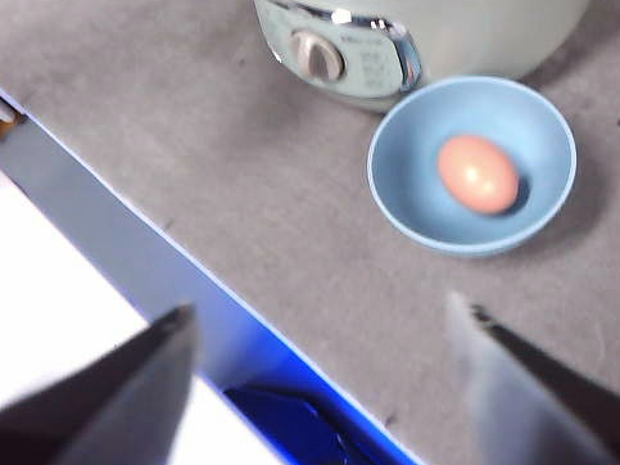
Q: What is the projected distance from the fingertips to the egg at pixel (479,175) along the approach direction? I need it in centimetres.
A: Roughly 22.2 cm.
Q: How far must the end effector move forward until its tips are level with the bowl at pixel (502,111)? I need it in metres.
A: Roughly 0.254 m.
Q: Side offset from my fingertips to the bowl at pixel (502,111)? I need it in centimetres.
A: Right by 11.2 cm.
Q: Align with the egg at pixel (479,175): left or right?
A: Right.
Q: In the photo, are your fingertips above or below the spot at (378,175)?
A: Below.
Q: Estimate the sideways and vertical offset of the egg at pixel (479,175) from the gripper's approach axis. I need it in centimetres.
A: Right by 9.3 cm, down by 3.9 cm.
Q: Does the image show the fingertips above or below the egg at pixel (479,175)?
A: Below.
